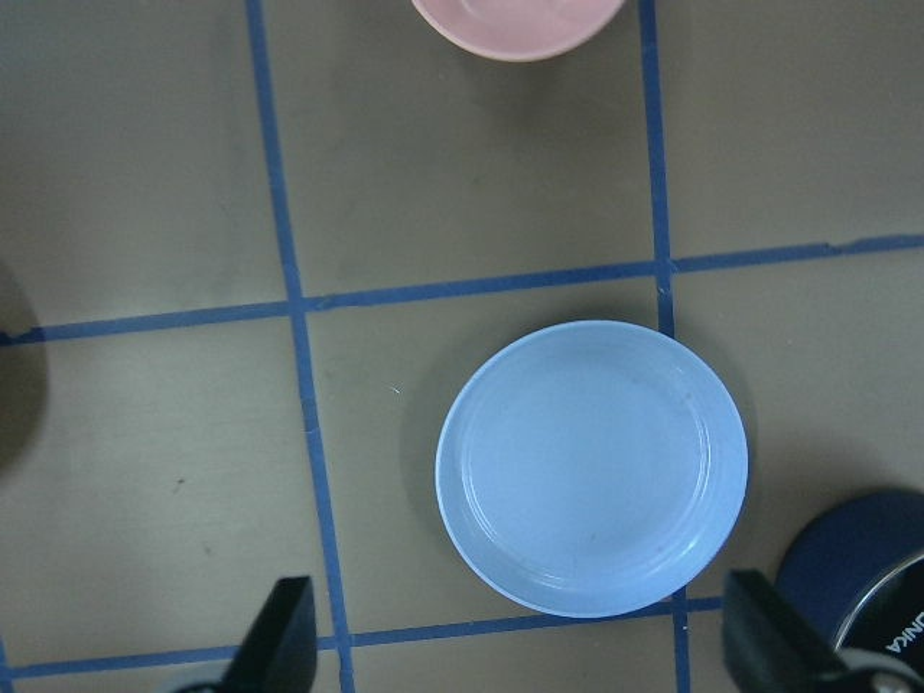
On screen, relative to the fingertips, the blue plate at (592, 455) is higher.
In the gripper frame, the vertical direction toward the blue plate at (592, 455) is down.
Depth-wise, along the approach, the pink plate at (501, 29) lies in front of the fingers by 26.3 centimeters.
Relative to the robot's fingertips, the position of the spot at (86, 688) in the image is lower.
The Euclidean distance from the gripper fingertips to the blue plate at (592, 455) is 29.8 centimeters.
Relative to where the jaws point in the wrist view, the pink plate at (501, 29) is 21.8 centimeters up.
